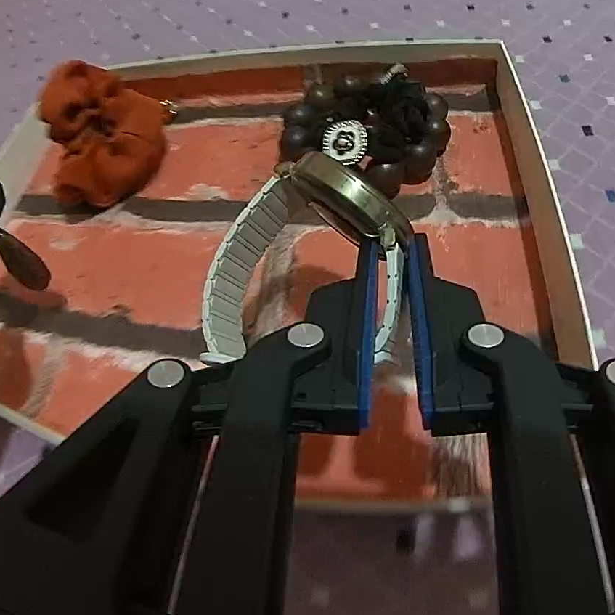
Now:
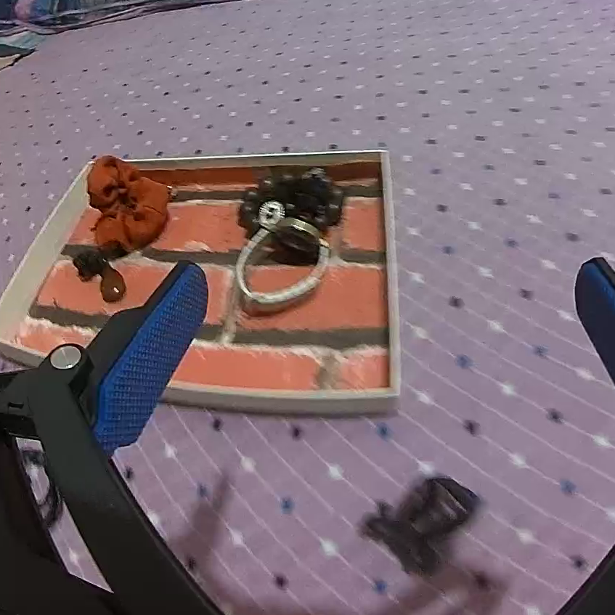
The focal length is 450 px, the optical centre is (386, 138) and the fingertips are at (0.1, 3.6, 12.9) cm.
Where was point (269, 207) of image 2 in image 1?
[340, 131]
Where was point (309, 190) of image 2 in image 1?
[400, 99]
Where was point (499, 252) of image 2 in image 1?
out of view
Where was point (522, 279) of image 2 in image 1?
out of view
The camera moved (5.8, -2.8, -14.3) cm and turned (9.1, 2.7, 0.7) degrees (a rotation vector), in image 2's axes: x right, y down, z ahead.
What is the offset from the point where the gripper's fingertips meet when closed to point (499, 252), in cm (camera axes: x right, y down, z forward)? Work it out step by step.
Same point in image 1: out of view, so can't triangulate
Estimated depth ≈ 34.6 cm
Right of the camera ≈ 9.2 cm
Down from the camera ≈ 9.2 cm
Offset = (right, down, depth) − fingertips = (9.2, 9.2, 34.6) − (0.1, 3.6, 12.9) = (9.1, 5.6, 21.7) cm
Between the fingers? no
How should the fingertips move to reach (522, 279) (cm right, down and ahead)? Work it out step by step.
Same point in image 1: out of view, so can't triangulate
Estimated depth ≈ 32.2 cm
Right of the camera ≈ 10.5 cm
Down from the camera ≈ 10.8 cm
Offset = (right, down, depth) − fingertips = (10.5, 10.8, 32.2) − (0.1, 3.6, 12.9) = (10.4, 7.2, 19.3) cm
Between the fingers? no
